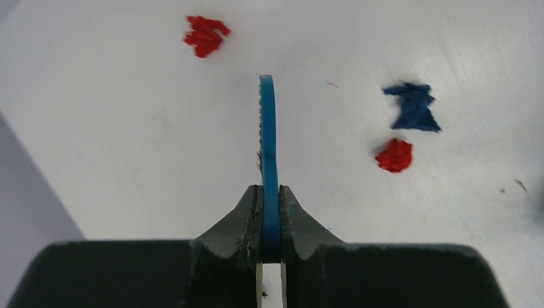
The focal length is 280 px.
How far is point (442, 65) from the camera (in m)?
0.265
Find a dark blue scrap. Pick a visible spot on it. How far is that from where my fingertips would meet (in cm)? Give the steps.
Where the fingertips would meet: pixel (277, 190), depth ≈ 14.9 cm
Dark blue scrap: pixel (416, 119), depth ≈ 28.3 cm
Forward = object depth − fingertip depth = 28.3 − 14.9 = 13.4 cm
Right of the fingertips ≈ 14.0 cm
Down from the fingertips ≈ -5.6 cm
Distance = √(forward² + right² + down²) = √(13.4² + 14.0² + (-5.6)²) = 20.2 cm
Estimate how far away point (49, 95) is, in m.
0.395
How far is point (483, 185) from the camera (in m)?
0.289
